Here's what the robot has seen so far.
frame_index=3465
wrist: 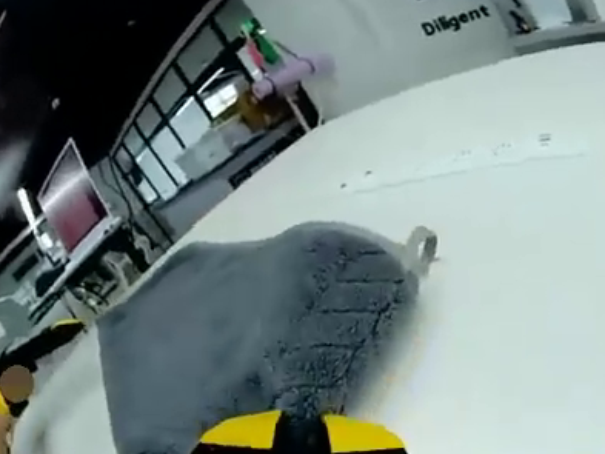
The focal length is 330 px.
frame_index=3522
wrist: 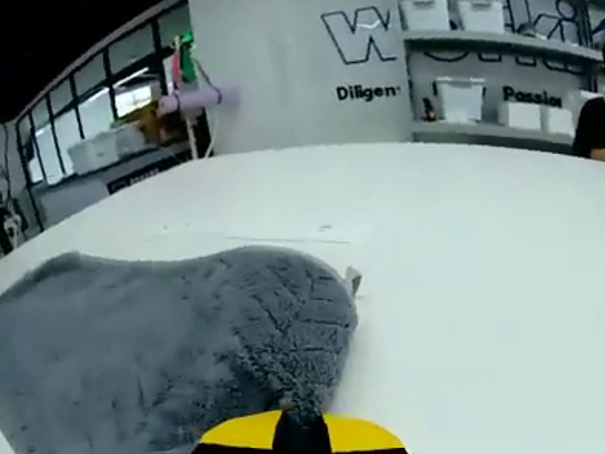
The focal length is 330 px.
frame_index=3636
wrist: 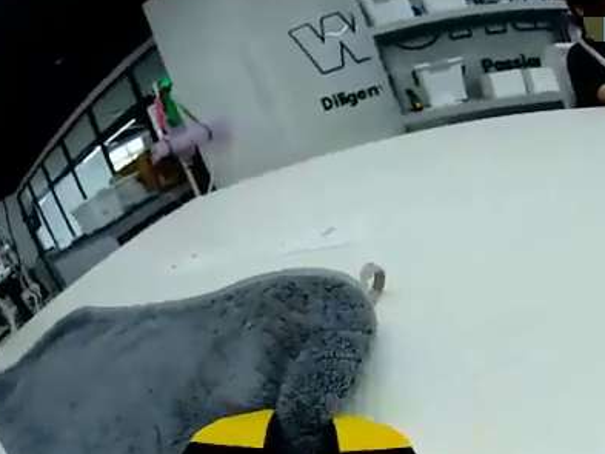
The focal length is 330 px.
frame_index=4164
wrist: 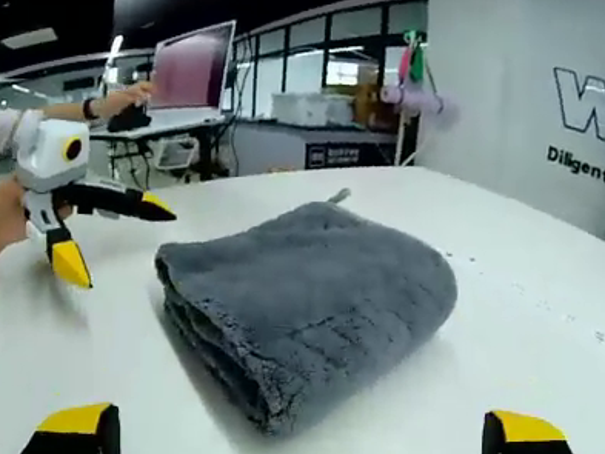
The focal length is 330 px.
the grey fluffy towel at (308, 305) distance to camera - 165 millimetres
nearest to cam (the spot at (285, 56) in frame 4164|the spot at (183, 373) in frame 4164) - the spot at (183, 373) in frame 4164
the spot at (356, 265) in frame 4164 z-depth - 206 millimetres
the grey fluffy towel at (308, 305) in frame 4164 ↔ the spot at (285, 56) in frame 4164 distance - 5354 millimetres
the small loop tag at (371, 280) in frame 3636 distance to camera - 220 millimetres
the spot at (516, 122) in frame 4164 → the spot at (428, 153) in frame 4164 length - 799 millimetres
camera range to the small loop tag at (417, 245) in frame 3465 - 180 millimetres
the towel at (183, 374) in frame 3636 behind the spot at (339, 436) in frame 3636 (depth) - 62 millimetres
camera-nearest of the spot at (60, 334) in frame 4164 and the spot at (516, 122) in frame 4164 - the spot at (60, 334) in frame 4164
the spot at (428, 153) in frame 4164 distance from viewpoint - 2511 millimetres
